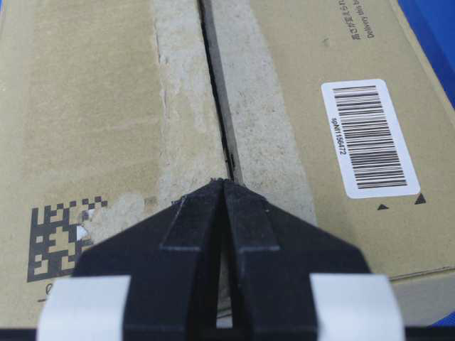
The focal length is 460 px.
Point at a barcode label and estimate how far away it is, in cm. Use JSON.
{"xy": [366, 136], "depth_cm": 18.3}
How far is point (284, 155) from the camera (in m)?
0.18
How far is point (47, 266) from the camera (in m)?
0.16
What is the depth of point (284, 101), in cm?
19.4
